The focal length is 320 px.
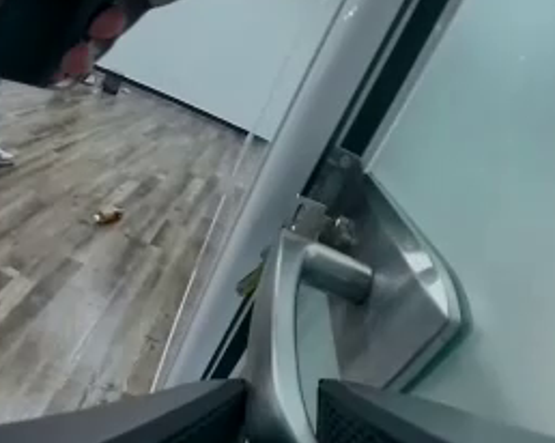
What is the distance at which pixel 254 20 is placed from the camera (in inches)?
143.91

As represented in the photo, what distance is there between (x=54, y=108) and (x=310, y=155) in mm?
3308

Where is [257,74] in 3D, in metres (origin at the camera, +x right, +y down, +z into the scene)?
(-0.259, -1.843, 3.847)

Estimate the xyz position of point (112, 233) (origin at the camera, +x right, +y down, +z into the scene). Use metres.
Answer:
(-0.881, 0.064, 1.634)

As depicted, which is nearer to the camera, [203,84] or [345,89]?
[345,89]

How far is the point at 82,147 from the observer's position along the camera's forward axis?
2.24 m

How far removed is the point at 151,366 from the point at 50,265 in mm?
655

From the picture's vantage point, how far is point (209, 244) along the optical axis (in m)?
1.93

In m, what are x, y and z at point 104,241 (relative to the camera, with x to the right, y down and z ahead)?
(-0.886, 0.105, 1.551)

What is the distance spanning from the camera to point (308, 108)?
9.27 inches

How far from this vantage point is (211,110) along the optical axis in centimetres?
399.0

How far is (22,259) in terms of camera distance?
122.3cm

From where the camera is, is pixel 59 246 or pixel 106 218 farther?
pixel 106 218

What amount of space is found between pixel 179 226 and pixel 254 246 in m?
1.75

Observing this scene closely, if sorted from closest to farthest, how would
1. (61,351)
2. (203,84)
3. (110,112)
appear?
(61,351) → (110,112) → (203,84)

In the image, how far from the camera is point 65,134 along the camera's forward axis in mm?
2291

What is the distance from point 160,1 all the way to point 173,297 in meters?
1.47

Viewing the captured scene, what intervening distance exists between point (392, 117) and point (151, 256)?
1.58 meters

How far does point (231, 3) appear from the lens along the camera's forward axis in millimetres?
3589

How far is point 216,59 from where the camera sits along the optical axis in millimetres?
3796

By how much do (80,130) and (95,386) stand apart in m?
2.26

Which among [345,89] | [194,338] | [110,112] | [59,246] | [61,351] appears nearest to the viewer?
[345,89]

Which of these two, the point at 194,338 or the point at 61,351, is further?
the point at 61,351
